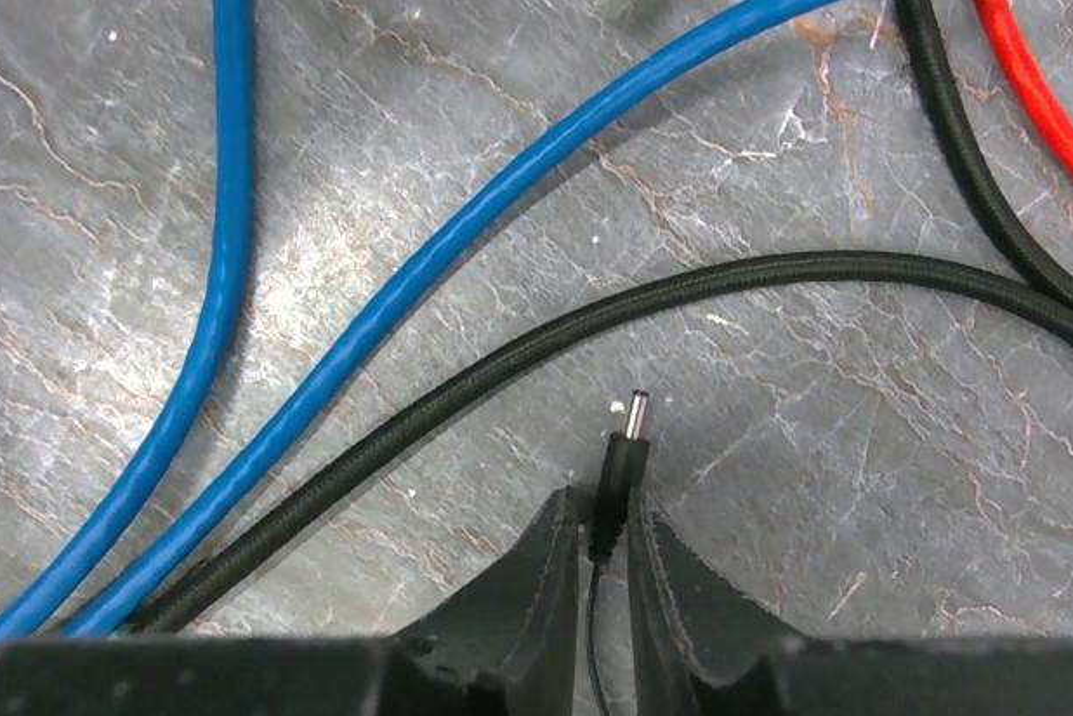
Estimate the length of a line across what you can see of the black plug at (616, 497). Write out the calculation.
True size ~ 3.6 cm
Endpoints: (601, 563), (641, 392)
Size in pixels = sqrt((641 - 601)**2 + (563 - 392)**2) = 176 px
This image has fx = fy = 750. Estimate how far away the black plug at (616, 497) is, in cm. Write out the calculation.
Depth = focal length * true size / size in pixels = 750 * 3.6 / 176 = 15.3 cm
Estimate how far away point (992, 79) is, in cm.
16.0
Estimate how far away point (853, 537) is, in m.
0.16
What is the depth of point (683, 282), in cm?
15.0
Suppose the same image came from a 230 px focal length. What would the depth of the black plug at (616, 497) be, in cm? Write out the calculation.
Depth = focal length * true size / size in pixels = 230 * 3.6 / 176 = 4.7 cm
